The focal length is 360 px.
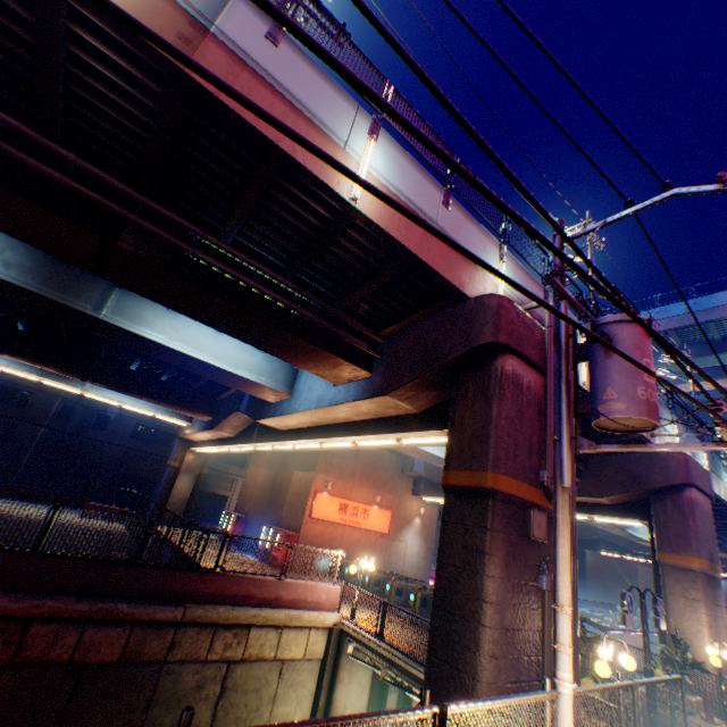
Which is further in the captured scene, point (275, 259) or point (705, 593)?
point (705, 593)

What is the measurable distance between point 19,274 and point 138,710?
42.5 feet

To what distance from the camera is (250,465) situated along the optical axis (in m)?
32.9

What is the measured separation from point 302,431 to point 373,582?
397 inches

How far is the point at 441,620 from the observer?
7.09 metres

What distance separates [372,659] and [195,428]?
19.0 meters

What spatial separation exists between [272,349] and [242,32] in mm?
7233

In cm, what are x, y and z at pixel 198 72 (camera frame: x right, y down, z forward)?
(-63, -112, 140)

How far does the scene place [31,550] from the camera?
9.79m

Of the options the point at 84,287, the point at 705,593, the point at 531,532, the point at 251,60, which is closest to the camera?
the point at 251,60

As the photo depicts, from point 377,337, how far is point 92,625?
36.8 ft

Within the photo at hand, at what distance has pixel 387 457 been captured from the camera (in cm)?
2794

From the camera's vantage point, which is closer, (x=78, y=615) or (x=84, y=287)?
(x=78, y=615)

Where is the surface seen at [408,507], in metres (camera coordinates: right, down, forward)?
(3.48, 11.16, 28.22)

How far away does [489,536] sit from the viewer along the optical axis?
23.2 feet

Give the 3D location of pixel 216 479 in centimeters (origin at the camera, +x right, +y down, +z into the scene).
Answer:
(-1760, 1393, 4350)

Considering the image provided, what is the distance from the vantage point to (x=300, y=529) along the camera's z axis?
2261 cm

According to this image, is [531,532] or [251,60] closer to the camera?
[251,60]

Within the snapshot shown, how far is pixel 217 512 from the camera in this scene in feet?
146

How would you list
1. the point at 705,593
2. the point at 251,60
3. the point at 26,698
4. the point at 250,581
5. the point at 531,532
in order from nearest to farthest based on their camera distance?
the point at 251,60
the point at 531,532
the point at 26,698
the point at 250,581
the point at 705,593

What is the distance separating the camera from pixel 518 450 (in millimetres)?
7926

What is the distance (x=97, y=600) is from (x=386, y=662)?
29.3 ft

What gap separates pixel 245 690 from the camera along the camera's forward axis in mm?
11852
